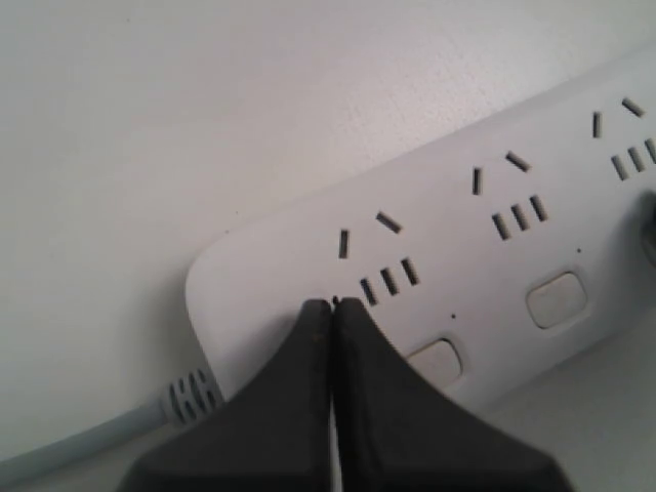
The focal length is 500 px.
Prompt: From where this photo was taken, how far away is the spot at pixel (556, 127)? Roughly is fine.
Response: 15 cm

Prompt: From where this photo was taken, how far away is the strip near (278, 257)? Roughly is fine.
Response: 13 cm

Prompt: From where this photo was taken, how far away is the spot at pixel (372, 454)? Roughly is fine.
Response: 6 cm

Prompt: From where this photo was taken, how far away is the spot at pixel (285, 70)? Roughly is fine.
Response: 16 cm

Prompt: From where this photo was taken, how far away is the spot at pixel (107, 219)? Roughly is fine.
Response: 15 cm

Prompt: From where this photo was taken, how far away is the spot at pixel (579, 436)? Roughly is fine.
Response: 17 cm

